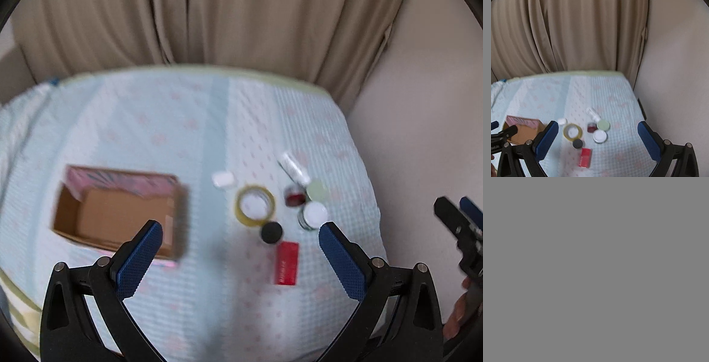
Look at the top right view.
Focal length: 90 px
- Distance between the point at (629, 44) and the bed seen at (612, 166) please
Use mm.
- ~874 millimetres
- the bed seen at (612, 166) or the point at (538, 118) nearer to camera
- the bed seen at (612, 166)
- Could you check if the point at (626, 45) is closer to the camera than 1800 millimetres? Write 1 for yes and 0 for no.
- 1
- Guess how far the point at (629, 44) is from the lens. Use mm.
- ~726 millimetres
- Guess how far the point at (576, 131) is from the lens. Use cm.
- ~47.0 centimetres
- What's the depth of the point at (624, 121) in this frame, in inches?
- ~20.3 inches
